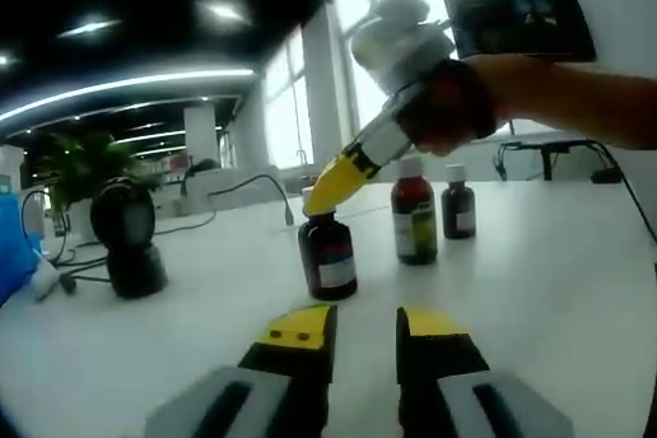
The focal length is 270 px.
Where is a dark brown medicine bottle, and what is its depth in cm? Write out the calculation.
Location: (327, 257)
Edge pixels: (319, 214), (336, 298)
Apparent span = √((336 - 319)² + (298 - 214)²) = 86 px
Actual span ≈ 7.3 cm
Distance = focal length × actual span / apparent span = 270 × 7.3 / 86 = 22.9 cm
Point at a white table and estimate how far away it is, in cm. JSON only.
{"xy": [539, 303], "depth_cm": 15.8}
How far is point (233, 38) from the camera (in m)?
2.64
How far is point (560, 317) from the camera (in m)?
0.13
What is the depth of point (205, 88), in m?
3.34
